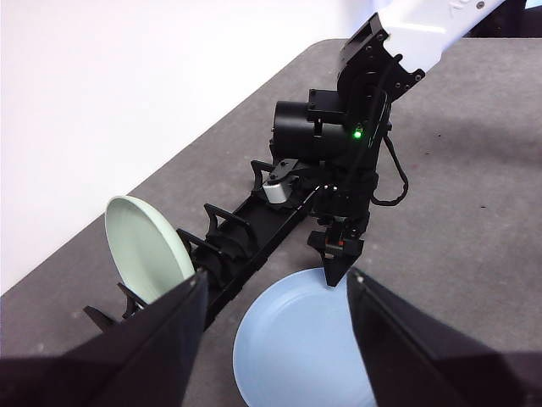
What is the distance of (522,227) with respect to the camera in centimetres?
48.8

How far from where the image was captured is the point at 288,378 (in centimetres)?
43.8

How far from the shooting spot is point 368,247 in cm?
53.8

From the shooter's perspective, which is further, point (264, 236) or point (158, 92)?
point (158, 92)

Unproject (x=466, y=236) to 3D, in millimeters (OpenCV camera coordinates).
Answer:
(245, 42, 502)

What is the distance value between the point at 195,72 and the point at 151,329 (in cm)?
88.7

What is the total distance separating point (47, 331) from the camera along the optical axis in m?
0.610

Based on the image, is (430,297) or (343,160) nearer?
(343,160)

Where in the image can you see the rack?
(246, 232)

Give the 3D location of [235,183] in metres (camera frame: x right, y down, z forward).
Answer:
(-0.082, -0.041, 0.751)

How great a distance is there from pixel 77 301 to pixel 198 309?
0.620 meters

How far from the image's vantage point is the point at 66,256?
29.33 inches

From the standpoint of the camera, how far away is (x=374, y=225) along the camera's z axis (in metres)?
0.563

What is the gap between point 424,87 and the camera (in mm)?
793

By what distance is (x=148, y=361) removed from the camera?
0.279 ft

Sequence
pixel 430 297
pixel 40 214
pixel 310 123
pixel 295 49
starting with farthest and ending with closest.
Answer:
pixel 295 49 > pixel 40 214 > pixel 430 297 > pixel 310 123

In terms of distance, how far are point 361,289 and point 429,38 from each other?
0.292m

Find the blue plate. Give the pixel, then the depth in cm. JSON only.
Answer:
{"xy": [296, 348], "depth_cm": 46.0}

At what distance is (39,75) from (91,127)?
124mm
